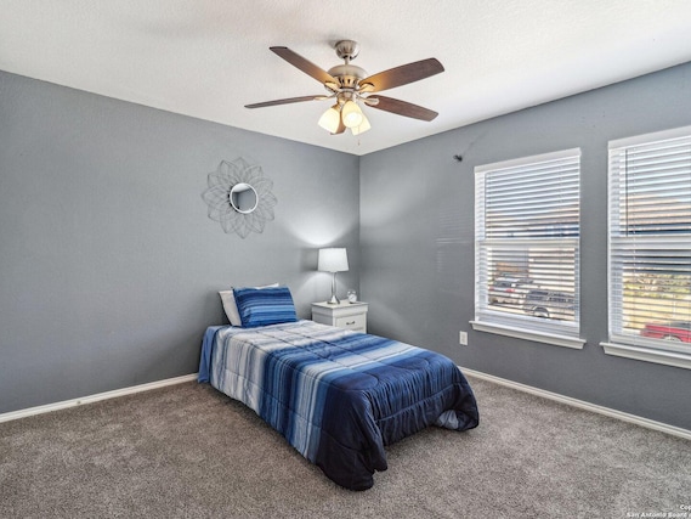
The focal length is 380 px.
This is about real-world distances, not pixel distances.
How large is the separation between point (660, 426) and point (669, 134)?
1.99 meters

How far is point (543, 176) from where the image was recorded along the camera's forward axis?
10.6ft

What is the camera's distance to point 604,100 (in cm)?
288

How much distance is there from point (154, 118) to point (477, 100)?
9.24ft

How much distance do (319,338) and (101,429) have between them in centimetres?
164

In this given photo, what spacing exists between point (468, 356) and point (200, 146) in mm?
3335

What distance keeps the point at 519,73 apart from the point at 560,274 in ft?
5.30

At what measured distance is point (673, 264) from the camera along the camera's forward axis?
2.59 m

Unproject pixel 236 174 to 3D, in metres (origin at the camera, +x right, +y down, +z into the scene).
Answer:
(-1.12, -0.87, 3.85)

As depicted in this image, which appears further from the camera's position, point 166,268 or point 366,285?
point 366,285

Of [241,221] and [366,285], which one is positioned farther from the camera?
[366,285]

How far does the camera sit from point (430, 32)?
221 centimetres

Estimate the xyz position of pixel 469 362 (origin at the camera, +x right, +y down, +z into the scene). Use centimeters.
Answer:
(124, 103, 376)

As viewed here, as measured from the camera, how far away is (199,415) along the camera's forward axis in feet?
9.26

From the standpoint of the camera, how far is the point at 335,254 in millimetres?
4312

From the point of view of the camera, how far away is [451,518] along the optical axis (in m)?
1.74

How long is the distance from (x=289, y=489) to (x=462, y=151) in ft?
10.8

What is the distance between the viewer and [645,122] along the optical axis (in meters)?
2.68

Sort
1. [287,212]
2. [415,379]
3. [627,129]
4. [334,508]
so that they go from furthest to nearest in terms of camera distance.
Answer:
1. [287,212]
2. [627,129]
3. [415,379]
4. [334,508]

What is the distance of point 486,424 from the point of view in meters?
2.67

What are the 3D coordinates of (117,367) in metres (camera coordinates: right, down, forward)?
(-1.93, 0.91, 3.16)

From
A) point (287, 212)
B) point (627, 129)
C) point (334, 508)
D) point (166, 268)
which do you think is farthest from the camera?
point (287, 212)

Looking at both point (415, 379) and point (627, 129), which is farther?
point (627, 129)
